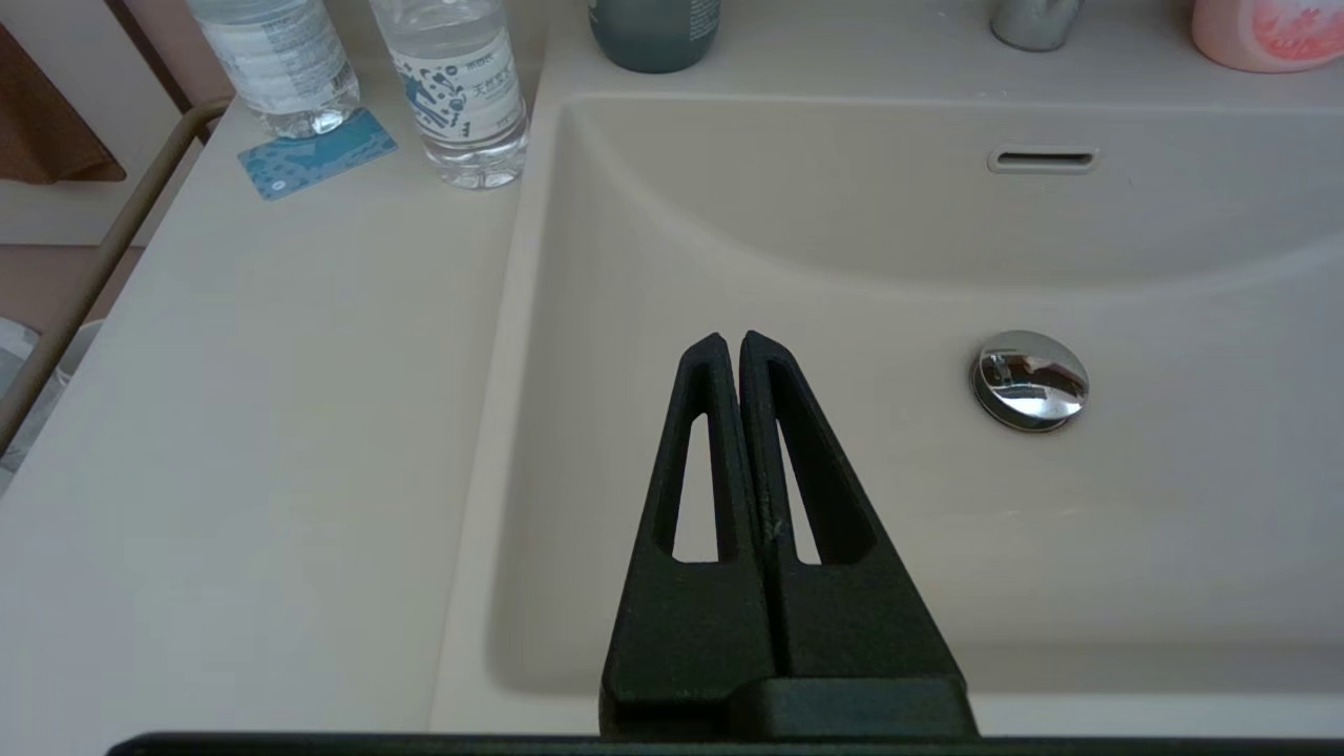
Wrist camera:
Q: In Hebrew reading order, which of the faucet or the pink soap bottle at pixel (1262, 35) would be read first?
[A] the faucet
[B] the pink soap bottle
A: [B]
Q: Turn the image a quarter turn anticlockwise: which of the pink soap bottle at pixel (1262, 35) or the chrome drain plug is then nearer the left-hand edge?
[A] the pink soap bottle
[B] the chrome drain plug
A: [A]
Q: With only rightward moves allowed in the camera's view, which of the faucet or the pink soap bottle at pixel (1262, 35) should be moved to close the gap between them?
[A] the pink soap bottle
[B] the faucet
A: [B]
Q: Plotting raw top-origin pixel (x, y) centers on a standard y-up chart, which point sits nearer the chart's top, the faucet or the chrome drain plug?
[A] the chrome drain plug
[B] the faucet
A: [A]
